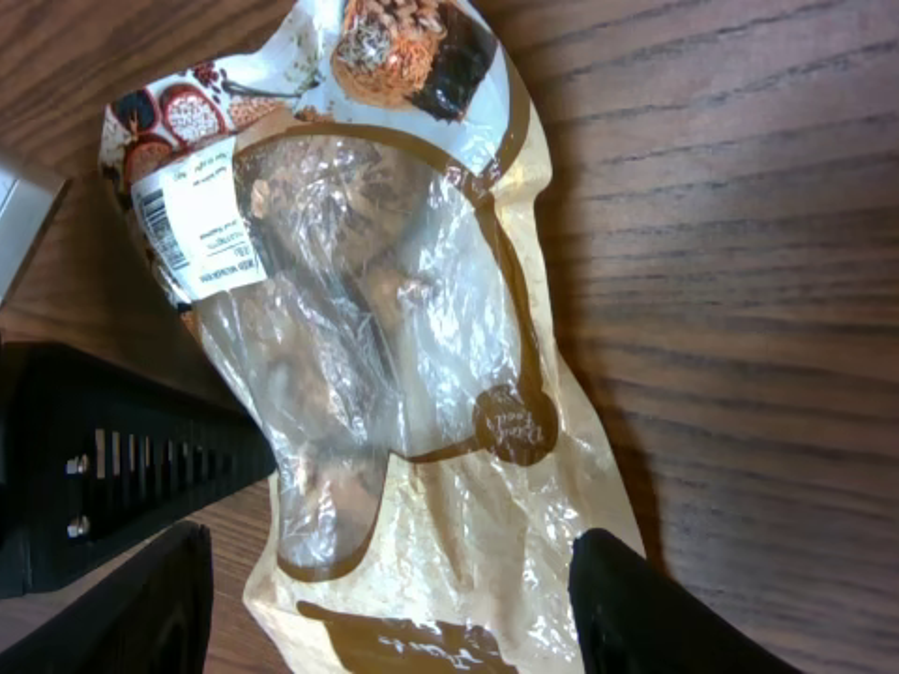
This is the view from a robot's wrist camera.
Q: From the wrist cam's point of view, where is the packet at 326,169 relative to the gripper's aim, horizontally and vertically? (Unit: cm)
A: left 2.0 cm and up 4.6 cm
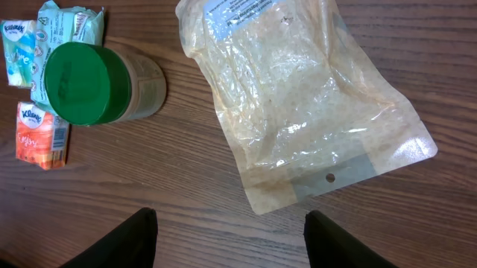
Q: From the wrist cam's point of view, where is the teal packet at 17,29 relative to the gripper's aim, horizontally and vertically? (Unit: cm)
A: left 24.2 cm and up 6.5 cm
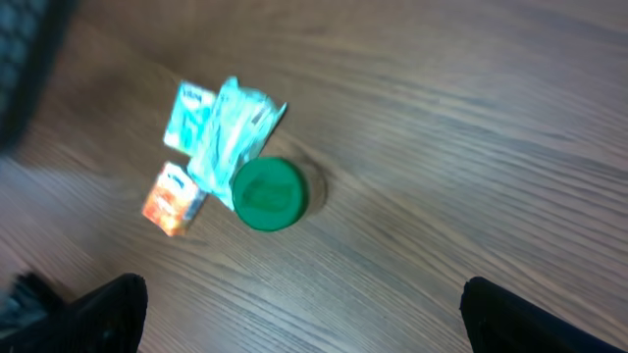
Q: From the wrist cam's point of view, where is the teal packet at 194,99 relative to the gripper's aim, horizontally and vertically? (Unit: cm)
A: left 13.2 cm and up 0.1 cm
